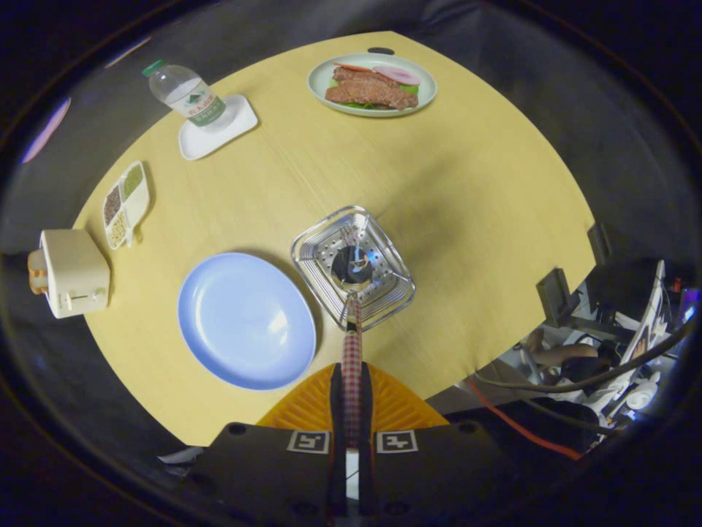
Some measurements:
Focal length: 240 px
Measure how far the spot at <382, 426> and the spot at <371, 145> are from each other. Report lengths in millimetres. No need to be exact. Tell me briefly.
=> Just about 358 millimeters.
Which of the spot at <349, 96> or the spot at <382, 426> is the shorter distance from the camera? Tell me briefly.
=> The spot at <382, 426>, I think.
Looking at this photo, what's the depth of the spot at <344, 376>, in millimetres? No need to be exact. Answer in a sentence.
=> It's about 116 millimeters away.
does the spot at <371, 145> exceed 140 millimeters in distance from the camera
=> yes
